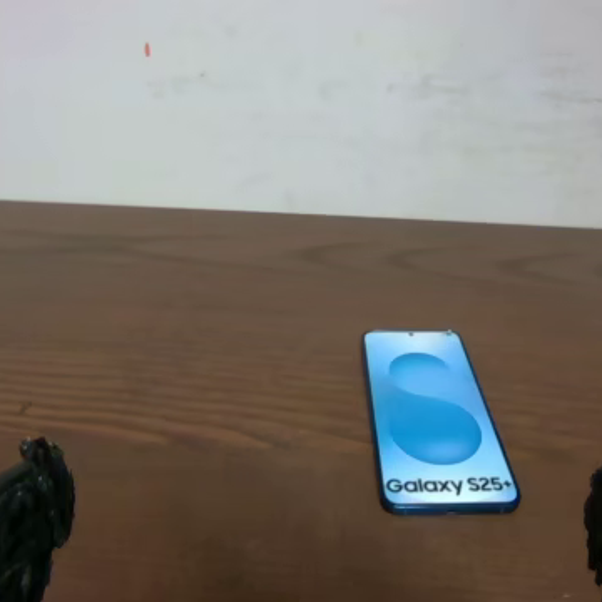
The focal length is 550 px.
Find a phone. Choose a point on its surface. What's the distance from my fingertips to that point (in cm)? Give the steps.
Where the fingertips would meet: pixel (325, 494), depth ≈ 9.5 cm
Phone: pixel (443, 465), depth ≈ 30.2 cm
Forward = object depth - fingertip depth = 30.2 - 9.5 = 20.7 cm
Right of the fingertips ≈ 6.4 cm
Down from the fingertips ≈ 5.7 cm
Total distance = sqrt(forward^2 + right^2 + down^2) = sqrt(20.7^2 + 6.4^2 + 5.7^2) = 22.4 cm
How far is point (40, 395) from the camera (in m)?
0.348
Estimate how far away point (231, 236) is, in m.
0.557
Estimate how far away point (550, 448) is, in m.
0.327
